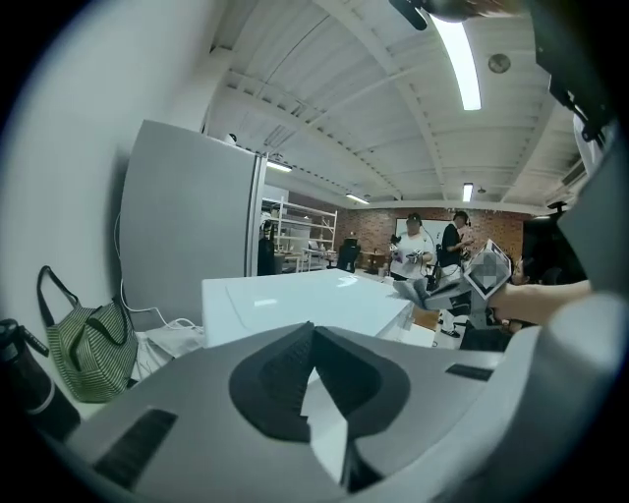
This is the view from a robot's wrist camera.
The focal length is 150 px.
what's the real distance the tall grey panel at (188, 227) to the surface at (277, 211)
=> 344 cm
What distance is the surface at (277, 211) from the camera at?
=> 377 cm
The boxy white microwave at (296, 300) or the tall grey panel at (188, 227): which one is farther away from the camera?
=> the tall grey panel
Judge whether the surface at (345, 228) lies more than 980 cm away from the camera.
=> no
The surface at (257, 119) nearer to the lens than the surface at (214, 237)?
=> no
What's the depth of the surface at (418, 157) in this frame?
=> 245 cm
